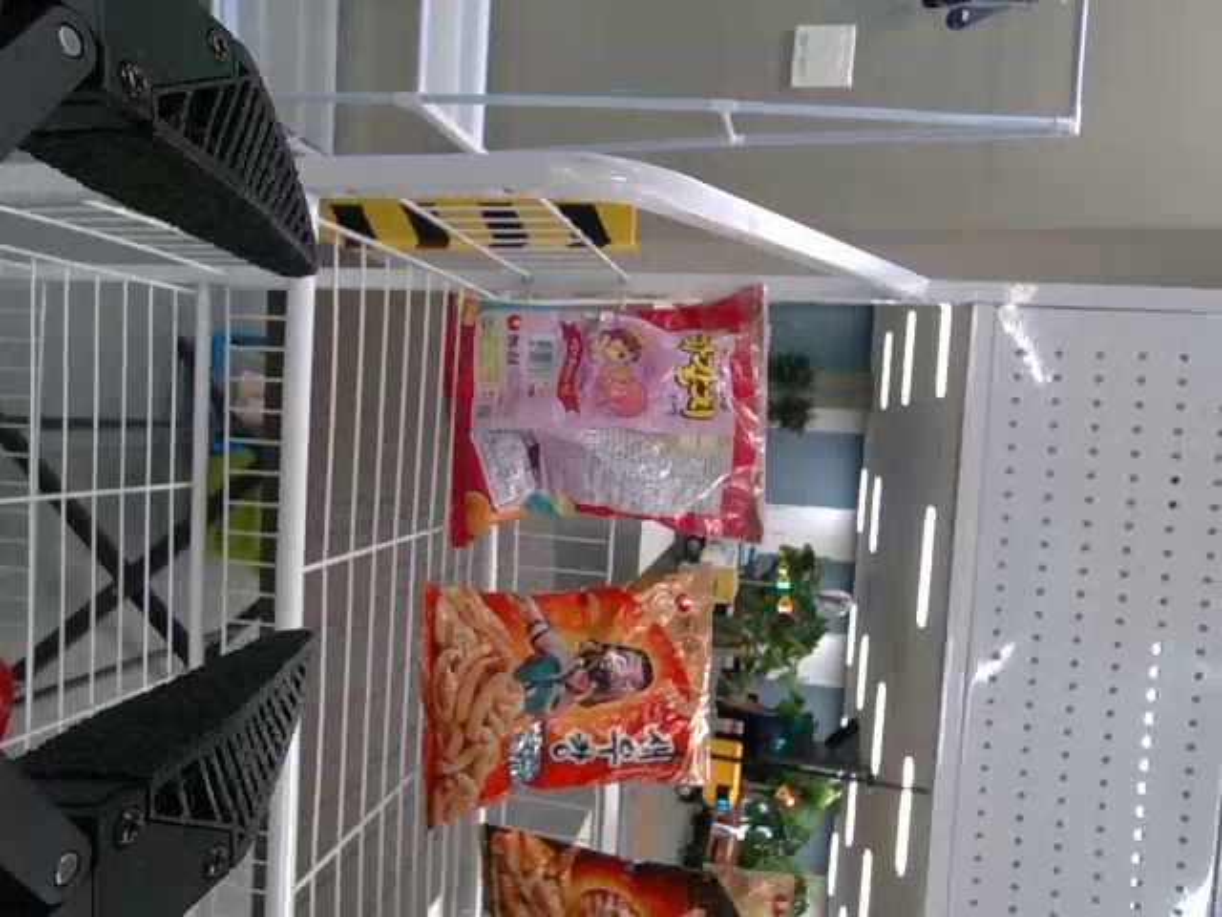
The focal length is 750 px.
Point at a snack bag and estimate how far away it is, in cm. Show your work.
Location: (554, 688)
Opposite edges: (425, 706), (707, 686)
Size in pixels = √((707 - 425)² + (706 - 686)²) = 283 px
Real size ≈ 19.9 cm
Depth = focal length · real size / size in pixels = 750 · 19.9 / 283 = 52.7 cm
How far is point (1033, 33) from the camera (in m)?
1.41
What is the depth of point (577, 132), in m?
1.62
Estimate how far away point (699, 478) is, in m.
0.51
